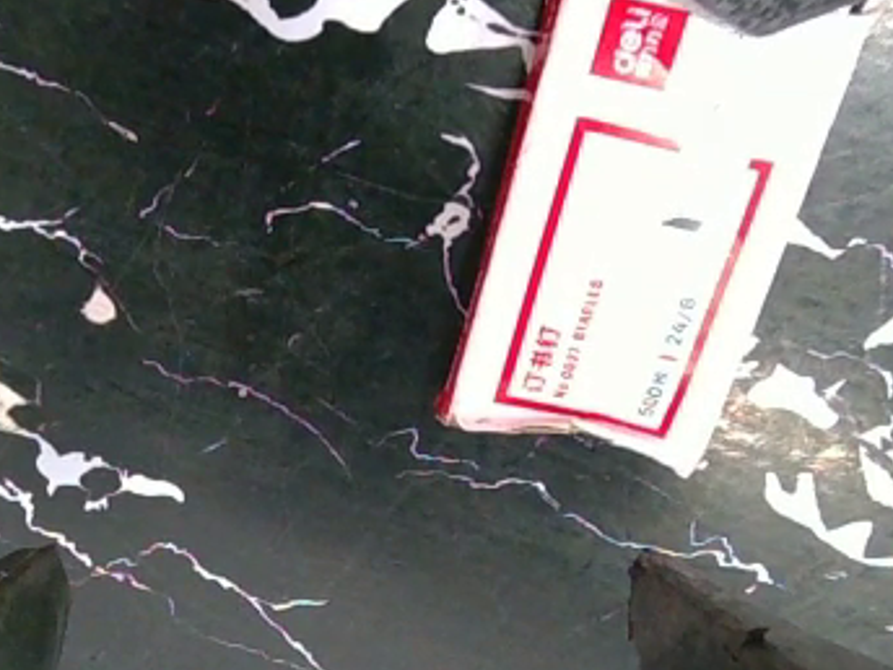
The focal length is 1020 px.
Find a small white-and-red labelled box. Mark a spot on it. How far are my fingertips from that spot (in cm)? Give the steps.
Where the fingertips would meet: pixel (341, 574), depth ~ 14.9 cm
Small white-and-red labelled box: pixel (676, 128), depth ~ 13.2 cm
Ahead = object depth - fingertip depth = 13.2 - 14.9 = -1.7 cm
Right of the fingertips ~ 4.4 cm
Down from the fingertips ~ -6.0 cm
Total distance = sqrt(ahead**2 + right**2 + down**2) = sqrt((-1.7)**2 + 4.4**2 + (-6.0)**2) = 7.6 cm
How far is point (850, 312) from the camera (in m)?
0.15
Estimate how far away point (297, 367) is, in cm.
16.5
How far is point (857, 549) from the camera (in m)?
0.17
